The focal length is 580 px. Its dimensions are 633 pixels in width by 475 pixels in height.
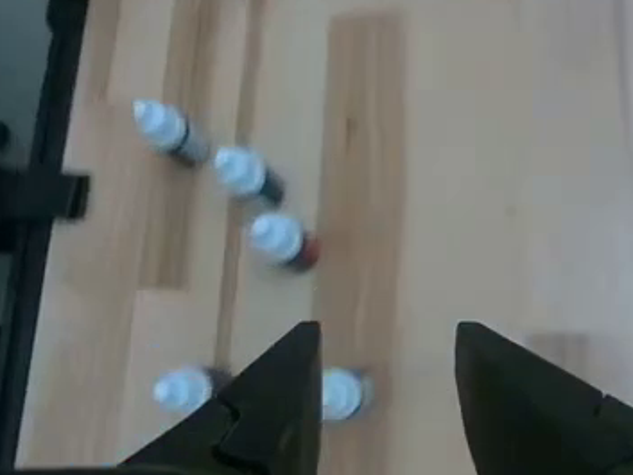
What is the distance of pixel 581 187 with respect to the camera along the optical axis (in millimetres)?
237

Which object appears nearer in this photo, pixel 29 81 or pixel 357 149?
pixel 357 149

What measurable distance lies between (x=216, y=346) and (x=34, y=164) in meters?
0.146

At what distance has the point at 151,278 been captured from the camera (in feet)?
0.920

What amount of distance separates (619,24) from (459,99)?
0.246 feet

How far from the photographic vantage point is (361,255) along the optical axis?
256mm

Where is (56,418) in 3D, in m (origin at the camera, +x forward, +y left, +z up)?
(0.277, 0.123, -0.086)

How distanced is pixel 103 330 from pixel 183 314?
4.3 centimetres

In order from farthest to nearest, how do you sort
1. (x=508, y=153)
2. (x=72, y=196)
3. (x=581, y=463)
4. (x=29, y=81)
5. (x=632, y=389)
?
(x=29, y=81), (x=72, y=196), (x=508, y=153), (x=632, y=389), (x=581, y=463)

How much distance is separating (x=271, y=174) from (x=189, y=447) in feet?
0.683

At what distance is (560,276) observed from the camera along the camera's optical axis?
0.231m

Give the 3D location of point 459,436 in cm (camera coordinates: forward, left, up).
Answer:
(22.7, -5.7, -7.9)

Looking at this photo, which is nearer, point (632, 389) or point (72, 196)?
point (632, 389)

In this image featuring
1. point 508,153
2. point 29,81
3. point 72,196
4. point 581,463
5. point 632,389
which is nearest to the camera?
point 581,463

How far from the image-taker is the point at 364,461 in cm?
23.5

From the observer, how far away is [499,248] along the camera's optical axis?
240 millimetres

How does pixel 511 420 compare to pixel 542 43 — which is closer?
pixel 511 420

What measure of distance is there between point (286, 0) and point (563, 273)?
0.622 ft

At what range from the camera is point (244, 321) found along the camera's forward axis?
10.35 inches

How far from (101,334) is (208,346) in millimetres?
57

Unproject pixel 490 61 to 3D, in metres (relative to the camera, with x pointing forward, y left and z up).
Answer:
(0.260, -0.079, 0.079)

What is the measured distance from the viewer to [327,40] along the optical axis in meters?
0.286

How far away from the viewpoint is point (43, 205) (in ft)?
0.974
